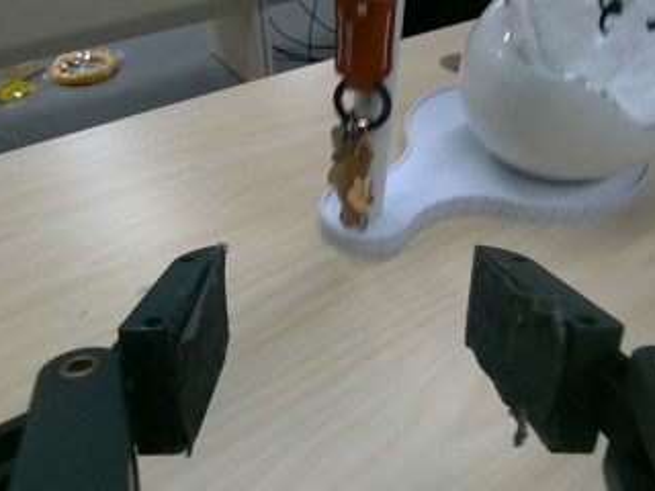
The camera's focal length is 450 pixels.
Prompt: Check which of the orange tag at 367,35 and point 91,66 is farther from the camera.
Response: The farther one is point 91,66.

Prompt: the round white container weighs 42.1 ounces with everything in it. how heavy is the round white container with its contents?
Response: 42.1 ounces

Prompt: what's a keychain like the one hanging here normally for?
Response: holding keys together

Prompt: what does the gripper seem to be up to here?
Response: it looks like it's reaching toward the keychain hanging by the white post, maybe to grab it.

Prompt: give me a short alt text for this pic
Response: an open black gripper over a light wooden table, facing a hanging keychain and a round white container on a pale base.

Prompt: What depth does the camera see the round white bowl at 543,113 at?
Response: Depth: 0.238 meters.

